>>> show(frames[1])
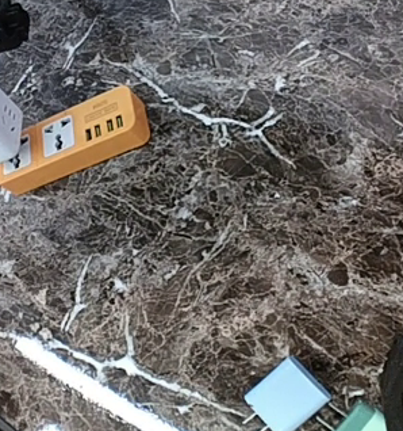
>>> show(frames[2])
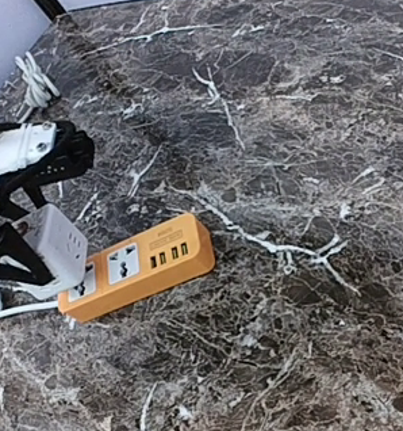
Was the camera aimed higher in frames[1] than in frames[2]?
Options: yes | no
no
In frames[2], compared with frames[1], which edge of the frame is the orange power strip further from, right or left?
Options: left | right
left
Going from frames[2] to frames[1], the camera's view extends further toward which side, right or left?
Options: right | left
right
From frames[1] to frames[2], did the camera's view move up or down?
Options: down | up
up
